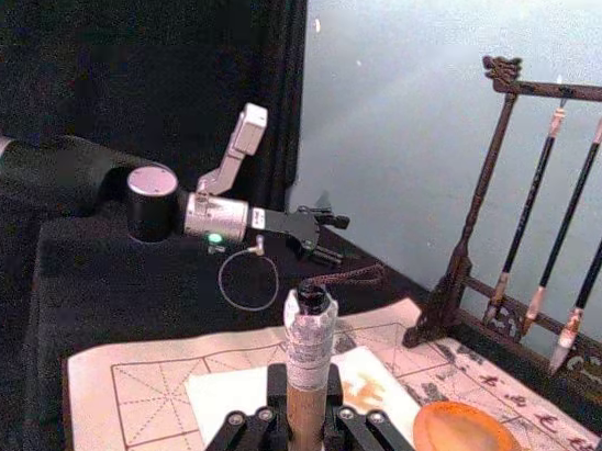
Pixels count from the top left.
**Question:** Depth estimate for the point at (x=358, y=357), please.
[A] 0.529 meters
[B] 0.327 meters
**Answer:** [A] 0.529 meters

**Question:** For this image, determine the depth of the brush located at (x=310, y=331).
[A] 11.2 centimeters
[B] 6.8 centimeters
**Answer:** [A] 11.2 centimeters

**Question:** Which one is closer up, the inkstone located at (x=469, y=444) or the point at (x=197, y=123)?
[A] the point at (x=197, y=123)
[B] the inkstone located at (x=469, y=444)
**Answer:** [B] the inkstone located at (x=469, y=444)

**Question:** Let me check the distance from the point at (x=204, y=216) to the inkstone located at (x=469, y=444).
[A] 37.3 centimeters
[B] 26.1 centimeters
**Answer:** [A] 37.3 centimeters

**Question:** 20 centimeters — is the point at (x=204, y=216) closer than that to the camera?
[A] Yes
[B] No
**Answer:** [B] No

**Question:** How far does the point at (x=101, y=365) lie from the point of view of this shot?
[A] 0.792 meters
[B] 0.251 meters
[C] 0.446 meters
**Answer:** [C] 0.446 meters

